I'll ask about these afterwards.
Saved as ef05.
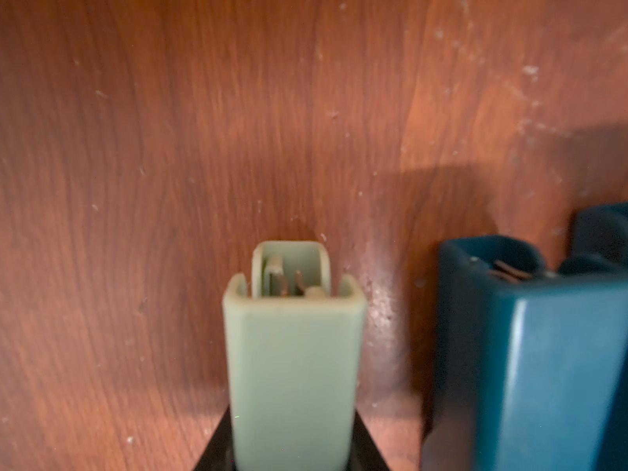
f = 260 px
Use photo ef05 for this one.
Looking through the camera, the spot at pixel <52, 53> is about 2.6 inches away.
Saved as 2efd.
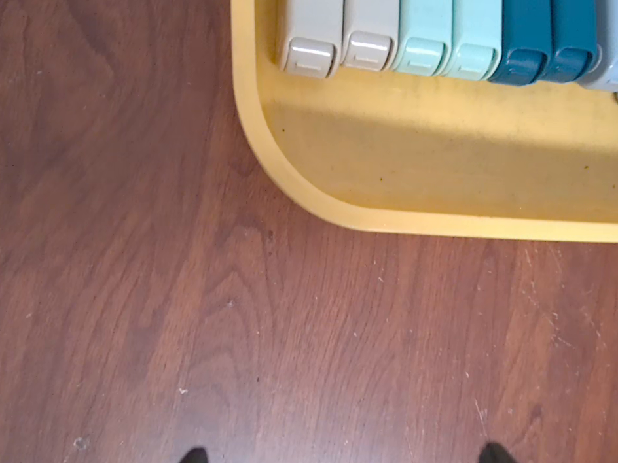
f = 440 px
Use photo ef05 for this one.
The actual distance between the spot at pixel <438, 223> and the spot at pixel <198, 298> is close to 3.1 inches.
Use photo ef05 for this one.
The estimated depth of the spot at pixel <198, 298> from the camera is 3.4 inches.
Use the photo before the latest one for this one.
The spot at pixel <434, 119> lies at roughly 3.0 inches from the camera.
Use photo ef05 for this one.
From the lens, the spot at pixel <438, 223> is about 3.3 inches away.
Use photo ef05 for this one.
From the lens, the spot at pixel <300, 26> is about 2.7 inches away.
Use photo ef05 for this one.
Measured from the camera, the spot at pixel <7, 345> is 3.4 inches away.
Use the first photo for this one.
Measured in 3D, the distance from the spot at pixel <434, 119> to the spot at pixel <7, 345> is 6.3 inches.
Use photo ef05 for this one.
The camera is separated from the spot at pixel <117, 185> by 3.0 inches.
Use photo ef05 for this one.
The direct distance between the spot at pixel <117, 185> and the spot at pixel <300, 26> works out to 2.6 inches.
